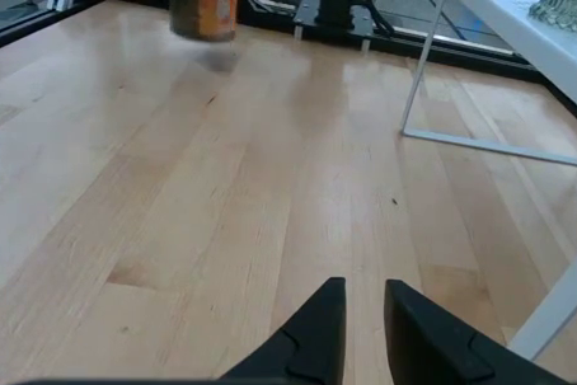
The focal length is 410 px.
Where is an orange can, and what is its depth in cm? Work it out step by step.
Location: (195, 27)
Opposite edges: (170, 20), (235, 20)
Apparent span = 235 - 170 = 65 px
Real span ~ 7.6 cm
Depth = focal length * real span / apparent span = 410 * 7.6 / 65 = 47.9 cm
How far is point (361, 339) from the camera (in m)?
0.231
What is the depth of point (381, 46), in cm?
65.5
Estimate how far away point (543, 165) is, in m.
0.448
